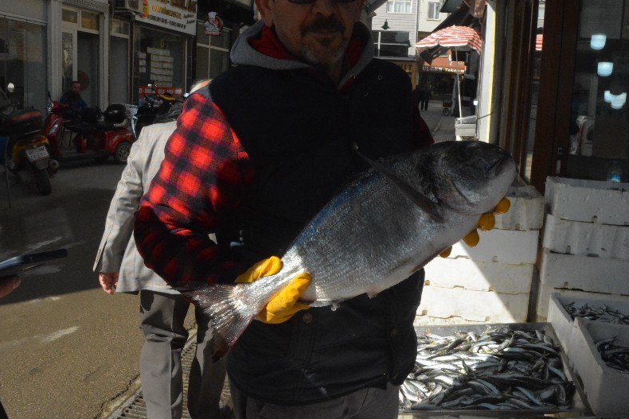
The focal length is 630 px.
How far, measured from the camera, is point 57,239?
7585 millimetres

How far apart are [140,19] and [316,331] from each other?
19526 mm

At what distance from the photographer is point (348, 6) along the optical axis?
6.29 ft

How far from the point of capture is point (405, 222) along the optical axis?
5.68ft

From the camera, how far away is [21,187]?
10.7 metres

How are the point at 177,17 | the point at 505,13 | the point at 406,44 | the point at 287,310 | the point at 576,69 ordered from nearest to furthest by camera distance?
the point at 287,310 → the point at 576,69 → the point at 505,13 → the point at 177,17 → the point at 406,44

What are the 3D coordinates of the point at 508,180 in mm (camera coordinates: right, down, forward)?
(550, -81, 1759)

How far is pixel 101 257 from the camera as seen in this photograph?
3535 millimetres

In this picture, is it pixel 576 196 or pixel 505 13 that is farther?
pixel 505 13

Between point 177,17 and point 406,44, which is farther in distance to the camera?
point 406,44

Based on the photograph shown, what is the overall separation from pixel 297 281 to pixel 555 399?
2.16 meters

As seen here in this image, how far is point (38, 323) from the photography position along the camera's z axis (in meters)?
5.19

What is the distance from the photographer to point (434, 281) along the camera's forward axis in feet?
14.4

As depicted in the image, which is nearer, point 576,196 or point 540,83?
point 576,196

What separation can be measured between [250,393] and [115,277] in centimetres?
194

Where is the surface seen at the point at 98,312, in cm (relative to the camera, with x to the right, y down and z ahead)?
(-185, 88, 549)

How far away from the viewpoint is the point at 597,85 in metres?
5.34

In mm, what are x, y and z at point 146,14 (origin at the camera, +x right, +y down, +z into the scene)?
(-5203, -6039, 19563)

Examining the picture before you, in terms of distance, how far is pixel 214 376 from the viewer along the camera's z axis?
3.63m

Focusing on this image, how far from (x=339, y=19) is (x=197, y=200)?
694mm

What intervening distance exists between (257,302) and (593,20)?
482 centimetres

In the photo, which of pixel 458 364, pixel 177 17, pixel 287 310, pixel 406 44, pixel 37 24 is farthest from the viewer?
pixel 406 44

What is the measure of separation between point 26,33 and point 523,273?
48.0 feet
